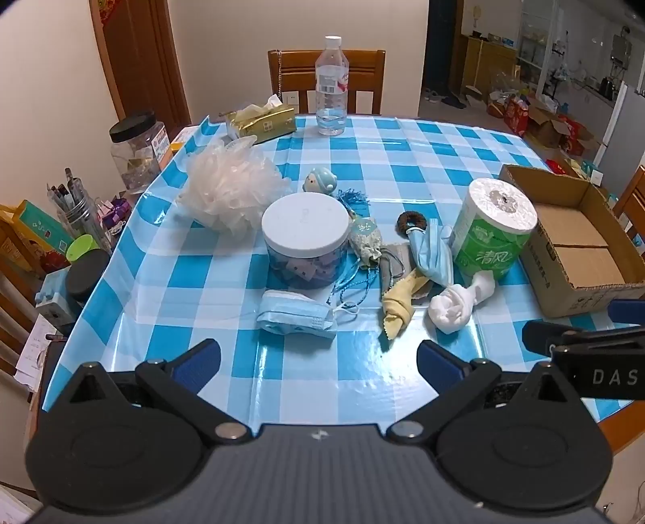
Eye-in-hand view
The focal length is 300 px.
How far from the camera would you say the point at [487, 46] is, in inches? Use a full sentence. By my estimate, the point at [487, 46] is 95.5 inches from the camera.
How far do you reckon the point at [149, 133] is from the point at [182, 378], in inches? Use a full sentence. In the real scene, the point at [149, 133] and the point at [182, 378] are separated by 19.5 inches, point to point.
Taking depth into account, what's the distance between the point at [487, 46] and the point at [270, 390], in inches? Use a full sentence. As the crow flies, the point at [487, 46] to the point at [270, 390] is 162.3 inches.
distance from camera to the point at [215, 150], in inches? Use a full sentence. Looking through the camera, the point at [215, 150] is about 14.0 inches away.
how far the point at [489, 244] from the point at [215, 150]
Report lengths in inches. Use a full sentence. The point at [215, 150] lies at a distance from the point at [489, 244] of about 14.3 inches.
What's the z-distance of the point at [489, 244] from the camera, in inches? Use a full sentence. Measured from the camera, the point at [489, 244] is 12.3 inches away.
